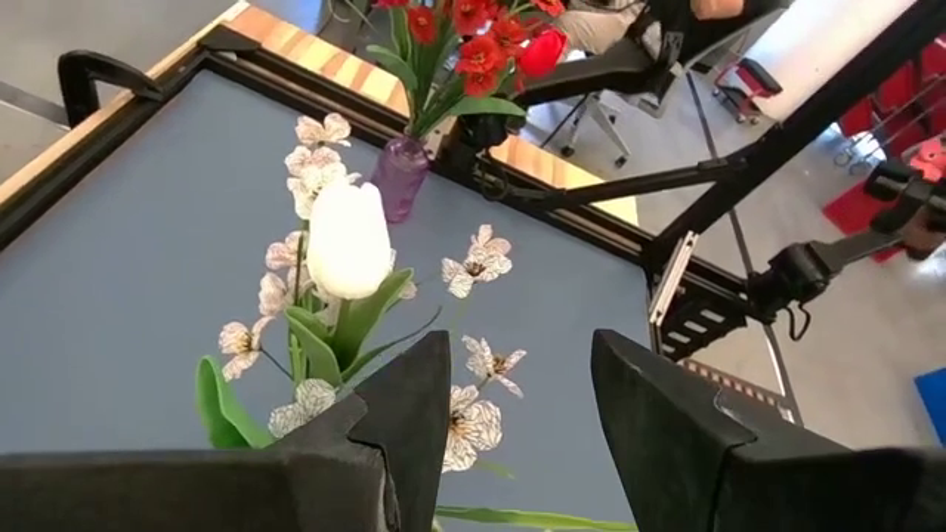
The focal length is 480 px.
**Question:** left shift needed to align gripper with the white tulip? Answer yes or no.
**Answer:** Yes.

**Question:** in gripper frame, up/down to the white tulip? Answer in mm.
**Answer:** up 6

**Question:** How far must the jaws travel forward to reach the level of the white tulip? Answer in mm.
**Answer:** 80

